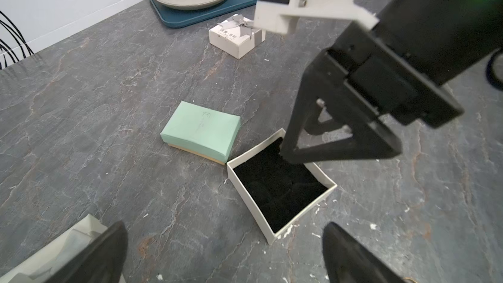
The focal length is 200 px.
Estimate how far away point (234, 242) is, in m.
0.187
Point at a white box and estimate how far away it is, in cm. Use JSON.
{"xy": [234, 41], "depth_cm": 34.1}
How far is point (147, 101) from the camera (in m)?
0.302
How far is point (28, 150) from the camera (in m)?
0.261
